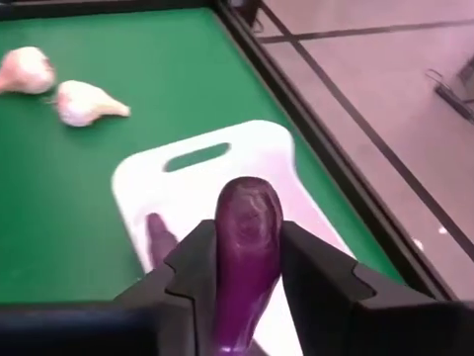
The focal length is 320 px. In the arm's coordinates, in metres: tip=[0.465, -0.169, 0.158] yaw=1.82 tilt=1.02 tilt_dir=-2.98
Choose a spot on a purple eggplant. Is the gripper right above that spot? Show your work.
Purple eggplant: at (246, 252)
Going straight down, the gripper lands at: (247, 233)
Gap right in the picture: about -0.003 m
Gap up in the picture: about -0.011 m
Picture right, in the arm's axes = (cos(yaw), sin(yaw)) = (cos(1.82), sin(1.82)) = (-0.247, 0.969)
Picture up, in the arm's axes = (-sin(yaw), cos(yaw)) = (-0.969, -0.247)
Move = gap right * picture right + gap up * picture up = -0.003 * (-0.247, 0.969) + (-0.011) * (-0.969, -0.247) = (0.011, 0.000) m
Target = tip + move = (0.465, -0.169) + (0.011, 0.000) = (0.476, -0.169) m
Distance to move = sqrt(0.011^2 + 0.000^2) = 0.011 m
Lined up (within 0.02 m)? 0.011 < 0.02, so yes
